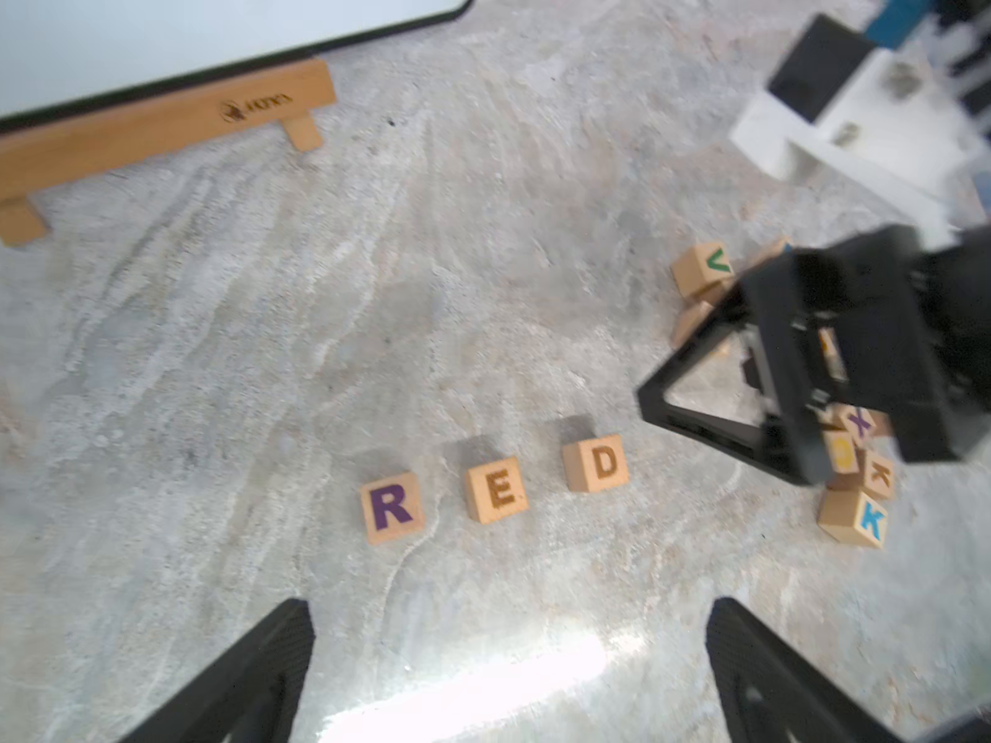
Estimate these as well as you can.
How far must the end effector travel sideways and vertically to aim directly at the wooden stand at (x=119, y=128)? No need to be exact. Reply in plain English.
Move 7 in left and 4 in up to align with the wooden stand at (x=119, y=128).

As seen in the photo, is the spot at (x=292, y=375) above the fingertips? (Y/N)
Y.

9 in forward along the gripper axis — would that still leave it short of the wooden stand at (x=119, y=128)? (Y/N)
N

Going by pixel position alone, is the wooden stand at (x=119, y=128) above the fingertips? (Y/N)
Y.

